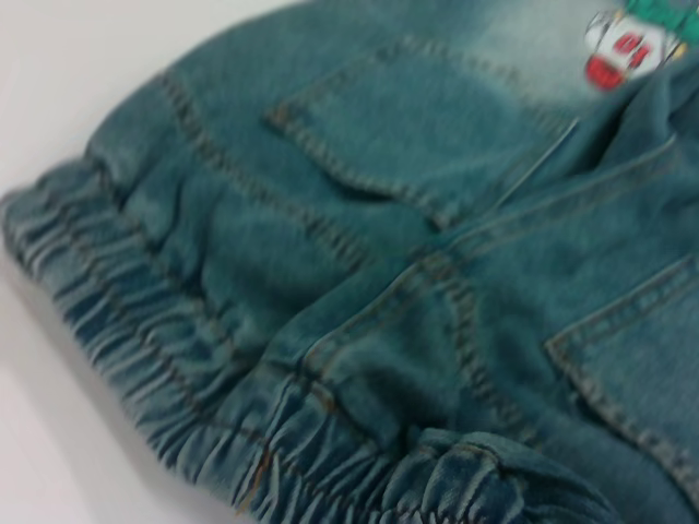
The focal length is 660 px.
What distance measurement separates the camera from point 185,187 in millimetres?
273

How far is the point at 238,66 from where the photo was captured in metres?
0.316

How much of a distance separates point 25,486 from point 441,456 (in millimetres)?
132

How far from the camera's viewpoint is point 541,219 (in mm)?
286

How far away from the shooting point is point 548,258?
28.1 cm

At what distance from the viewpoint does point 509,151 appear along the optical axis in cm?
32.0

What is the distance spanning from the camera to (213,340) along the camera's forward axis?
0.238 metres

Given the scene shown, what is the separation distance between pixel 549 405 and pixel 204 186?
0.162 metres

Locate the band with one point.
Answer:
[470, 480]

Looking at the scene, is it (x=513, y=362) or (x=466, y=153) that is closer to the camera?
(x=513, y=362)

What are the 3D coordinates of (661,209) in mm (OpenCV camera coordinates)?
(147, -26, 308)

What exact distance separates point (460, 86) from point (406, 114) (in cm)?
4.0

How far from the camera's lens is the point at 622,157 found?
31.0 centimetres

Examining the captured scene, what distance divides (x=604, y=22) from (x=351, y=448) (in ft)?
1.062

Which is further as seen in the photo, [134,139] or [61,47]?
[61,47]

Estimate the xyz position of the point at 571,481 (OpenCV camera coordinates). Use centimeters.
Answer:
(7.4, 7.0, 21.6)

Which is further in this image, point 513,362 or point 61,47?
point 61,47

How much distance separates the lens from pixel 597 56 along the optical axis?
38.9 cm
